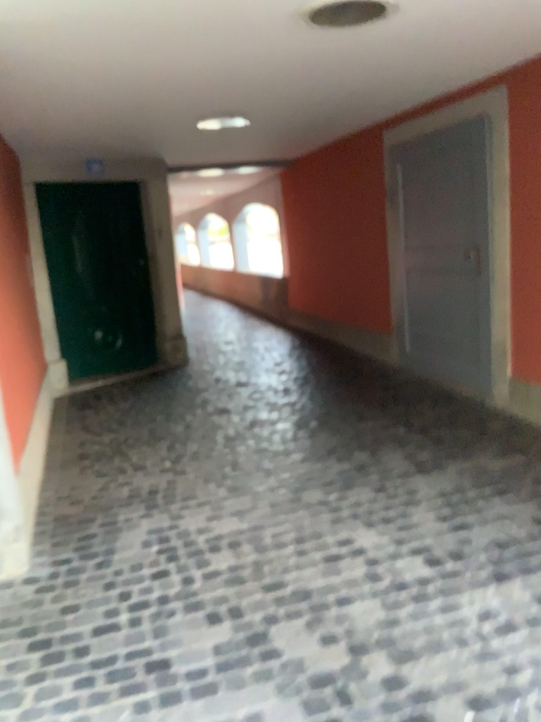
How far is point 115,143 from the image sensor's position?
181 inches

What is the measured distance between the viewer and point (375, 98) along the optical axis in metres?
3.86

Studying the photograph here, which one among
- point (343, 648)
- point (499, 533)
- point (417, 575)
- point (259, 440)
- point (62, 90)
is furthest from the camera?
point (259, 440)

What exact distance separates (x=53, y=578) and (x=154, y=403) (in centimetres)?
244

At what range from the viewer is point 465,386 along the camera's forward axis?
4477mm

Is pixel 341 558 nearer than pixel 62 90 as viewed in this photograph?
Yes

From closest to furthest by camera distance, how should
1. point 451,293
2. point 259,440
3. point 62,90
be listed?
point 62,90 < point 259,440 < point 451,293

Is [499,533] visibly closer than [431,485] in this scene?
Yes

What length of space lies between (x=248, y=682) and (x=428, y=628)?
65 cm

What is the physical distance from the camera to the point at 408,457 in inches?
140

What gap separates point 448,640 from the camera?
202 centimetres

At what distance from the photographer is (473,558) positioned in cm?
248

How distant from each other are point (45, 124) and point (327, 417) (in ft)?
8.78

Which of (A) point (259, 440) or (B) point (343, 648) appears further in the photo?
(A) point (259, 440)

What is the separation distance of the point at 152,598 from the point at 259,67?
248 cm

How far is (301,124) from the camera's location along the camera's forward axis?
15.0 ft

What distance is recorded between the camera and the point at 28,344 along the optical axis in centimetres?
373

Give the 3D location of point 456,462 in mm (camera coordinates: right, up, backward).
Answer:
(1056, -617, -3418)

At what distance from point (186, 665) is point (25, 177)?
3.98 metres

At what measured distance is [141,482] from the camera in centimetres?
341

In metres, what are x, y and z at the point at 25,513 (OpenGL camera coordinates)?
(-1.13, -0.74, -2.80)

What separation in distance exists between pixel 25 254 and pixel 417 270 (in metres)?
2.94

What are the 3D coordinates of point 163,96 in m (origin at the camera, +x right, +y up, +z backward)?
(-0.59, 1.42, -3.36)
